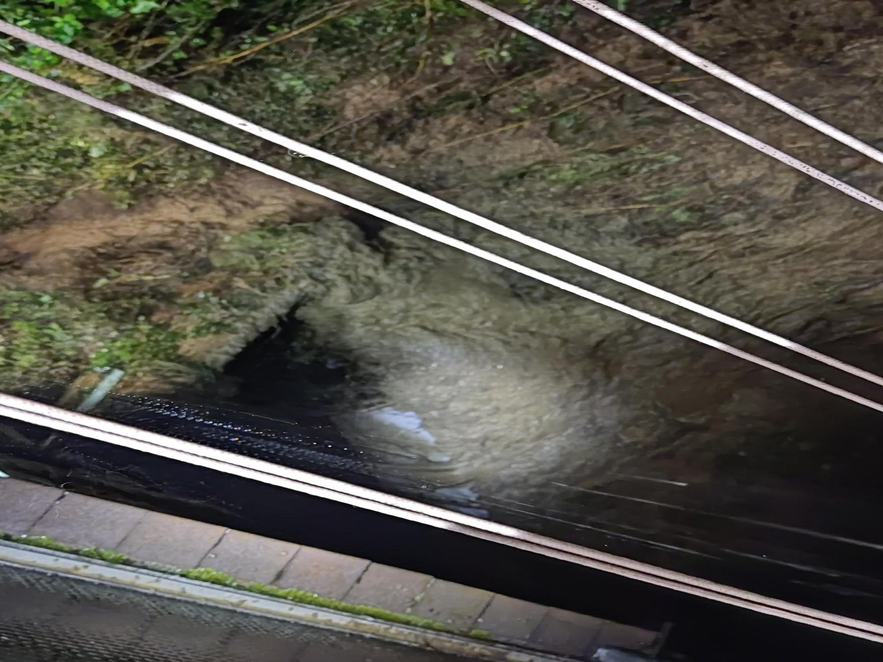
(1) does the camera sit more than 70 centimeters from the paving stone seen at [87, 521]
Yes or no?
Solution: Yes
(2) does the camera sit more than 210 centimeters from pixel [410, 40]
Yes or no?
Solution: No
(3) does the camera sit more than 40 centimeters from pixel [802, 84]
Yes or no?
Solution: Yes
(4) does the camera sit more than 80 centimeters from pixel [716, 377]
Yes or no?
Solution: Yes
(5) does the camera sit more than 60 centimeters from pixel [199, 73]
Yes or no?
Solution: Yes
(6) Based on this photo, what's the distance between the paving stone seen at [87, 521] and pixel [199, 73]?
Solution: 94.1 centimeters
